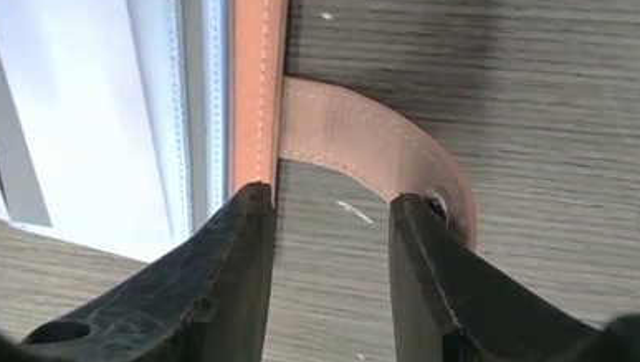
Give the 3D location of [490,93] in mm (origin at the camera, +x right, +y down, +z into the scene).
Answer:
(36, -18, 148)

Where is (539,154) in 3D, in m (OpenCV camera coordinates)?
(0.048, -0.006, 0.153)

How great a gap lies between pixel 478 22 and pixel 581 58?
0.021m

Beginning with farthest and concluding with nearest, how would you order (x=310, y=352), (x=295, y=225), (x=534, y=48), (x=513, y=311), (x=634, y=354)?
1. (x=310, y=352)
2. (x=295, y=225)
3. (x=534, y=48)
4. (x=513, y=311)
5. (x=634, y=354)

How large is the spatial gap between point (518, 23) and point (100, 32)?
3.47 inches

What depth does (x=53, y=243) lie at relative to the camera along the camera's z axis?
21.4 centimetres

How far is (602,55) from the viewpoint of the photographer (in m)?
0.137

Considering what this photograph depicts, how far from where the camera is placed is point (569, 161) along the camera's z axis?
0.499 feet

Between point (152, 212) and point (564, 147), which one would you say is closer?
point (564, 147)

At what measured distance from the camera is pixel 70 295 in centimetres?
22.6

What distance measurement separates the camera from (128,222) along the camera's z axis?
7.29 inches

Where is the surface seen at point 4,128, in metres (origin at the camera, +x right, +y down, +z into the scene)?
(-0.078, -0.013, 0.177)

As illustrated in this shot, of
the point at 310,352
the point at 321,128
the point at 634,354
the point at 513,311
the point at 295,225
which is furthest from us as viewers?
the point at 310,352

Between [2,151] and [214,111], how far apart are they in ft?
0.199

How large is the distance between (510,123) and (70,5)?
0.319 ft

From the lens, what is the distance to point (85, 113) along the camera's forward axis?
0.551ft

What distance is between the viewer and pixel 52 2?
15.3cm

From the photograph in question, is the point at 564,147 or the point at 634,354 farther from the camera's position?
the point at 564,147

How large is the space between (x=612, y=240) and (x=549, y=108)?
0.037 meters

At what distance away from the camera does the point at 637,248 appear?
160mm

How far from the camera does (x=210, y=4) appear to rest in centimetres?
14.5

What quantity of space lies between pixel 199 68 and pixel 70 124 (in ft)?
0.127

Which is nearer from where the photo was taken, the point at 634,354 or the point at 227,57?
the point at 634,354
